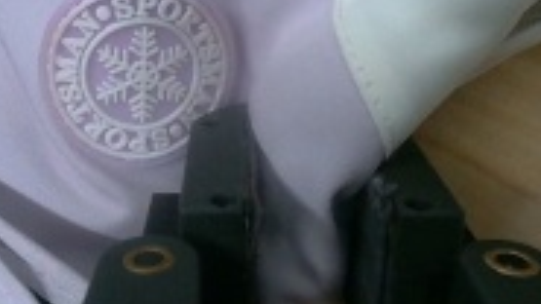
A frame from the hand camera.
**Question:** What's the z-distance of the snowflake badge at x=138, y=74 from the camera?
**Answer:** 87 mm

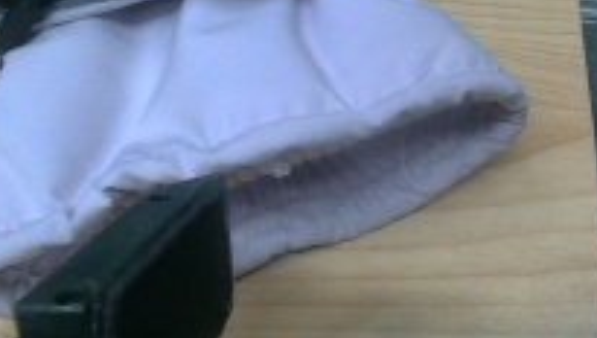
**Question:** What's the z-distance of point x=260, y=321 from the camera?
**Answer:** 130 mm

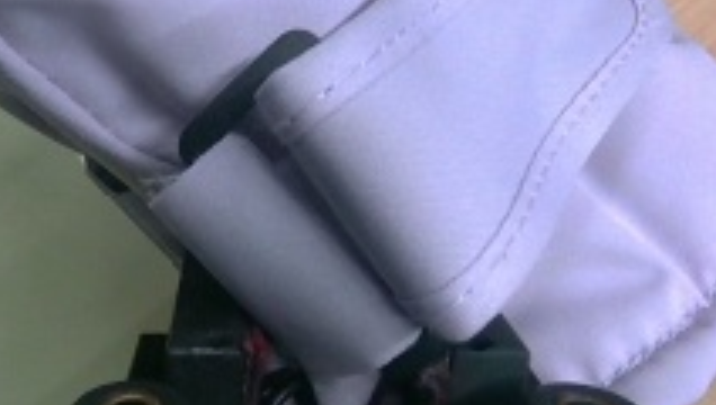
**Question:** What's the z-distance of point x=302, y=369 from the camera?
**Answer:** 86 mm

